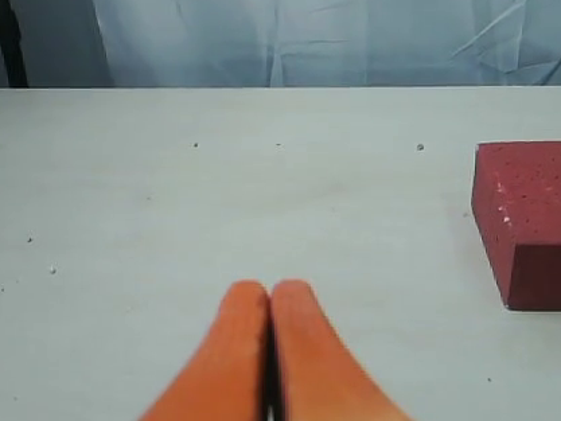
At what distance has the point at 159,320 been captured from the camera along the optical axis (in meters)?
0.406

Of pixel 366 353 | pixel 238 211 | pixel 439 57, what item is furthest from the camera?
pixel 439 57

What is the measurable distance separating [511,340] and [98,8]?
0.556 meters

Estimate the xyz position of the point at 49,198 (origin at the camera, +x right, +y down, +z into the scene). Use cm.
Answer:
(-18.6, -1.0, 53.1)

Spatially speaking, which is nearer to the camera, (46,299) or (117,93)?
(46,299)

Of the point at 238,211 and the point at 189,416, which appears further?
the point at 238,211

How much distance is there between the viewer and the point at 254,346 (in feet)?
0.306

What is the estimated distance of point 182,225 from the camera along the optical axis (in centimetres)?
49.0

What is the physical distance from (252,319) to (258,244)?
1.202 ft

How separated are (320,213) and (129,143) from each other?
8.38 inches

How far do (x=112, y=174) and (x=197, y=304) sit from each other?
192mm

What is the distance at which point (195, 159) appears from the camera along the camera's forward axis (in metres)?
0.573

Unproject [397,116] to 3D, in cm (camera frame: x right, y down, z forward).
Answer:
(11.1, -9.0, 62.7)

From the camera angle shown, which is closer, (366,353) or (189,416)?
(189,416)

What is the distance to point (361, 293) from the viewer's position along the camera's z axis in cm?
41.8

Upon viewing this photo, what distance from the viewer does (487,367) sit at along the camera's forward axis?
364 mm

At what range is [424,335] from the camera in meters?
0.387

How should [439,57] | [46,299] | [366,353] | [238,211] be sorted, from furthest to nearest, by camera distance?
[439,57], [238,211], [46,299], [366,353]

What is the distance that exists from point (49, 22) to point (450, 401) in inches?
24.05

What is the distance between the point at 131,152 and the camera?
0.591 m

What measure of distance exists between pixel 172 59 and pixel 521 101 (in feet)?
1.222

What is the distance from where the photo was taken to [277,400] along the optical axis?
0.324 ft

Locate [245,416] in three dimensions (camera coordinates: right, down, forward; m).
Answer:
(-0.004, 0.023, 0.077)
